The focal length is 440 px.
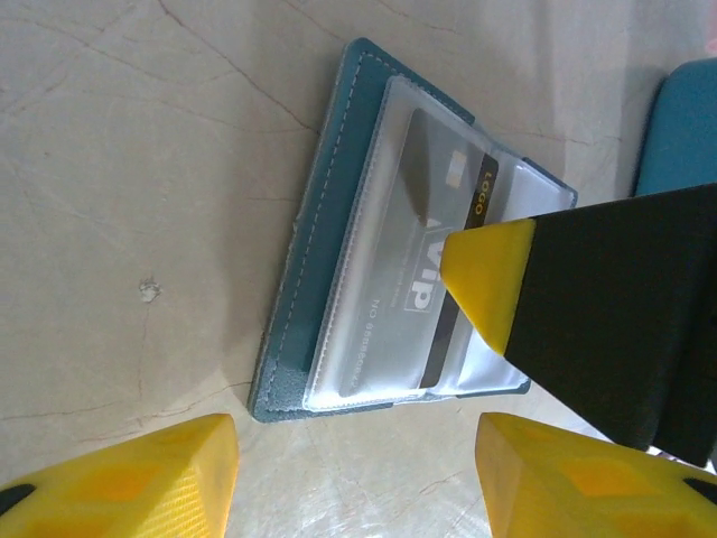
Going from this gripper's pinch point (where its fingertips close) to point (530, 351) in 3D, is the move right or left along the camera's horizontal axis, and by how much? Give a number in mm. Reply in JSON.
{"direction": "right", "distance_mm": 42}

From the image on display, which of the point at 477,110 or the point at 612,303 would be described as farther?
the point at 477,110

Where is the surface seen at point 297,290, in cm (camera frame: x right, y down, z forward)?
(-1.4, 0.5, 11.6)

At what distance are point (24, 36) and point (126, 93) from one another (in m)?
0.017

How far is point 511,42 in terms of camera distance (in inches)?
6.49

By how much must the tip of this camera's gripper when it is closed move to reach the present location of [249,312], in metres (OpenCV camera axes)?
(-0.027, -0.024, 0.021)

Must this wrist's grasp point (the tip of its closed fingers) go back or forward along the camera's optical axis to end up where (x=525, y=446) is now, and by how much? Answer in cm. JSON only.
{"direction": "back", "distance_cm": 2.0}

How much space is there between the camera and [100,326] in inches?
3.57

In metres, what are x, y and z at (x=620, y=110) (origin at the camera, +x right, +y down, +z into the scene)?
(0.151, -0.090, 0.246)

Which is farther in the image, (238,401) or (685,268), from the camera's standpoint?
(238,401)

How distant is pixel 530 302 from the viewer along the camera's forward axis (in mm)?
104

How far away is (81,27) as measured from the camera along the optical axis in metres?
0.078

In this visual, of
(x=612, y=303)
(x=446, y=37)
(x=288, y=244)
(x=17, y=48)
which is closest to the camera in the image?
(x=17, y=48)

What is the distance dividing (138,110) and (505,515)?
0.103 m

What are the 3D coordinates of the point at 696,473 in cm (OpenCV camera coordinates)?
(5.1, 3.0, 6.4)

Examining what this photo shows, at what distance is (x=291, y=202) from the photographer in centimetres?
11.5

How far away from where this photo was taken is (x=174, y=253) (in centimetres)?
9.8

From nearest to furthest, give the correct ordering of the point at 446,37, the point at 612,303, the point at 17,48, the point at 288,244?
the point at 17,48
the point at 612,303
the point at 288,244
the point at 446,37

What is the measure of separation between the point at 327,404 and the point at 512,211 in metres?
0.102

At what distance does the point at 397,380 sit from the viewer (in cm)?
14.7

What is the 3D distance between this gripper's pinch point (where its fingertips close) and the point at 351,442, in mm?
63

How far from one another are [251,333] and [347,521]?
0.091 meters

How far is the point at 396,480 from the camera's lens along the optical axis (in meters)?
0.174

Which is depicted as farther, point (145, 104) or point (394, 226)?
point (394, 226)

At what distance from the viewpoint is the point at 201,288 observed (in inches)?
4.09

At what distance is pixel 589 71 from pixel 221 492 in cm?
23.6
